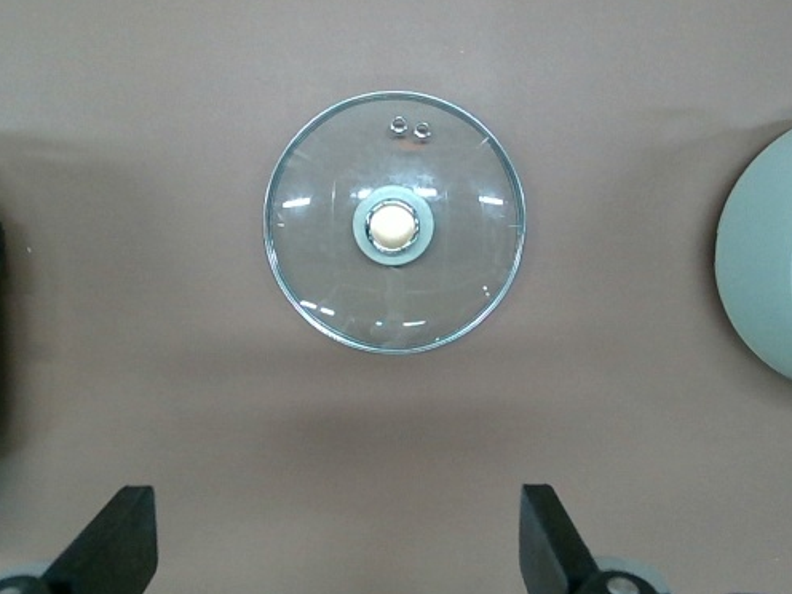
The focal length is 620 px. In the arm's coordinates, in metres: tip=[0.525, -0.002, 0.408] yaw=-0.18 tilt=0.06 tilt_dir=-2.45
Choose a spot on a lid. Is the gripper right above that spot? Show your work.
Lid: pixel (396, 211)
Going straight down, the gripper lands at: (385, 272)
Gap right in the picture ≈ 0.012 m
Gap up in the picture ≈ 0.058 m
Picture right, in the arm's axes = (cos(yaw), sin(yaw)) = (cos(-0.18), sin(-0.18)) = (0.984, -0.179)
Picture up, in the arm's axes = (-sin(yaw), cos(yaw)) = (0.179, 0.984)
Move = gap right * picture right + gap up * picture up = 0.012 * (0.984, -0.179) + 0.058 * (0.179, 0.984) = (0.022, 0.055) m
Goal = tip + move = (0.525, -0.002) + (0.022, 0.055) = (0.547, 0.053) m
Distance to move = sqrt(0.022^2 + 0.055^2) = 0.059 m
Lined up (within 0.02 m)? 0.059 >= 0.02, so no
